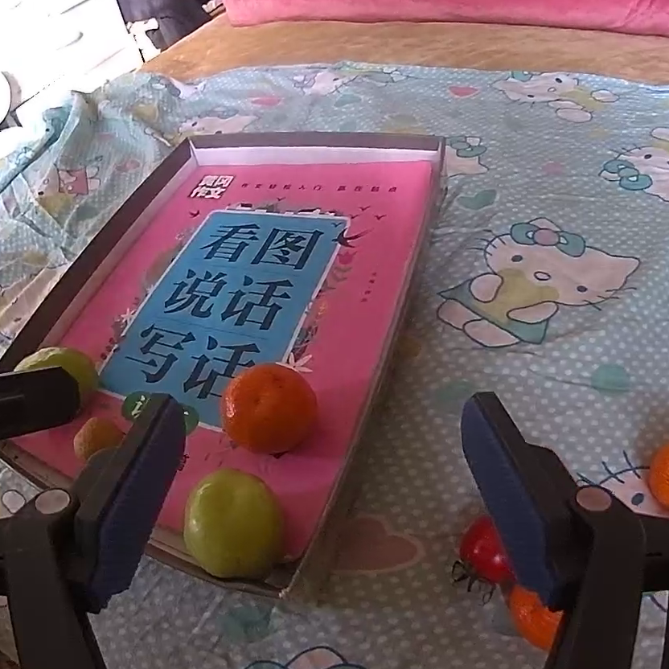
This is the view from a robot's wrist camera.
Side to side, the width of the orange located at (267, 404) is about 42mm.
The smaller green fruit located at (71, 356) lies at roughly 249mm from the camera.
Measured from the camera, the farther of the orange located at (267, 404) and the pale blue cartoon-cat bedsheet located at (646, 265) is the pale blue cartoon-cat bedsheet.
Going straight from the pale blue cartoon-cat bedsheet located at (646, 265) to the smaller green fruit located at (71, 356) covers 344mm.
